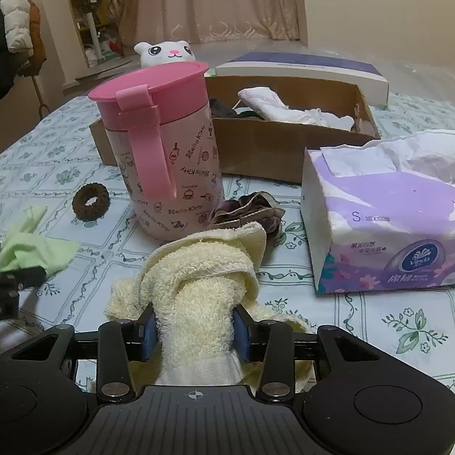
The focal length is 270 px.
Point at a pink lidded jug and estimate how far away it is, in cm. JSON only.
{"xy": [167, 156], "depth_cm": 17.8}
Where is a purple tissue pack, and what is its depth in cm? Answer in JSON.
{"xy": [390, 226], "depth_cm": 12.4}
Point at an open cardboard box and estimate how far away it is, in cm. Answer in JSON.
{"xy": [269, 142], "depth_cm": 23.7}
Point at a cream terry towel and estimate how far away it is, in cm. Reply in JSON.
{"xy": [200, 273], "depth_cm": 12.8}
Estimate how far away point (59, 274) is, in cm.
22.8
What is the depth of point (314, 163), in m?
0.170
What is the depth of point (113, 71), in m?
1.307
